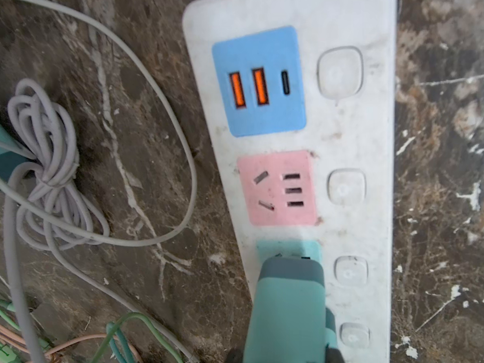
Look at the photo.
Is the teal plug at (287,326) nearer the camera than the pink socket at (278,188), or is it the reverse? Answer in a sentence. Weighing the teal plug at (287,326) against the pink socket at (278,188) for camera distance, the nearer is the teal plug.
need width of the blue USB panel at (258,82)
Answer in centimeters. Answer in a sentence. The width of the blue USB panel at (258,82) is 3.4 centimeters.
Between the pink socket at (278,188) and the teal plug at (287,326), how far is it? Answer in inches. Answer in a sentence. The teal plug at (287,326) and the pink socket at (278,188) are 2.2 inches apart.
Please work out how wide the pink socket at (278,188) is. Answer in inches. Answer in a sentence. A gripper closing on the pink socket at (278,188) needs an opening of about 1.3 inches.
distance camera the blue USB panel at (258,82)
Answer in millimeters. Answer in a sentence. Seen from the camera, the blue USB panel at (258,82) lies at a depth of 108 millimeters.
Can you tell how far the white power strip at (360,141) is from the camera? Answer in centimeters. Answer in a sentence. Along the camera's viewing axis, the white power strip at (360,141) is 10.8 centimeters out.
